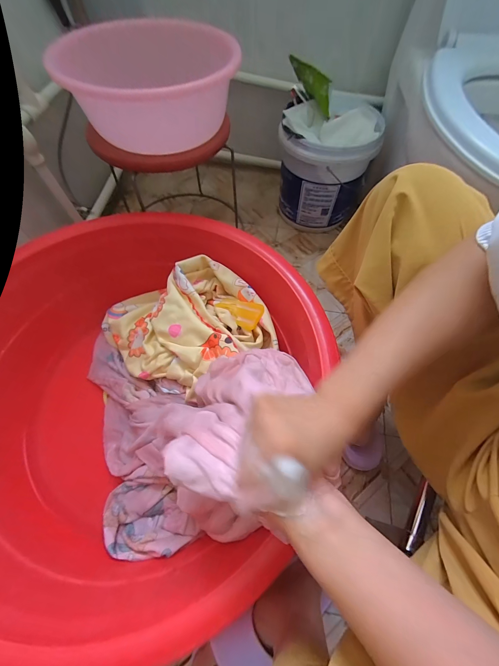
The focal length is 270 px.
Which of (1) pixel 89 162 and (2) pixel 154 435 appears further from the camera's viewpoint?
(1) pixel 89 162

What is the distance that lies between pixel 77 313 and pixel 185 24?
625 mm

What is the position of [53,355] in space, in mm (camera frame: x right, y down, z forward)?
(-441, 51, 603)

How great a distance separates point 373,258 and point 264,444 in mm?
263

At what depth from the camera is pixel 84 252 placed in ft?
1.864

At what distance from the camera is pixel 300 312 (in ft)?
1.607

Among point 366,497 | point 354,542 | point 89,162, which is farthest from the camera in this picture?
point 89,162

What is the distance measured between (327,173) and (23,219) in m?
0.774

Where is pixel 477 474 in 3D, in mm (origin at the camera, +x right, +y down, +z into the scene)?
(237, 147, 280)

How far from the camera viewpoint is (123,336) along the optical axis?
0.588m

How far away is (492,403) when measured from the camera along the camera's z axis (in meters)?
0.291

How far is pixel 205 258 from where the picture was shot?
1.843ft

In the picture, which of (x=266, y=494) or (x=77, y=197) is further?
(x=77, y=197)

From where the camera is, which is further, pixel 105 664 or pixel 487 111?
pixel 487 111

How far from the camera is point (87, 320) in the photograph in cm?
63.8

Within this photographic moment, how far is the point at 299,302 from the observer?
0.490 m

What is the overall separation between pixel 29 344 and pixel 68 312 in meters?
0.100

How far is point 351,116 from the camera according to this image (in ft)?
2.211

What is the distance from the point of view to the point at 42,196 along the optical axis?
682 mm

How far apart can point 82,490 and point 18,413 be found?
0.206 m

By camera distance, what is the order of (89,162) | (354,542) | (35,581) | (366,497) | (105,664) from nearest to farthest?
(354,542) < (105,664) < (35,581) < (366,497) < (89,162)

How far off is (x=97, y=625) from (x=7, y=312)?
540 millimetres

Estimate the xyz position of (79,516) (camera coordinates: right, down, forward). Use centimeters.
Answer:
(-30.0, 32.3, 47.5)
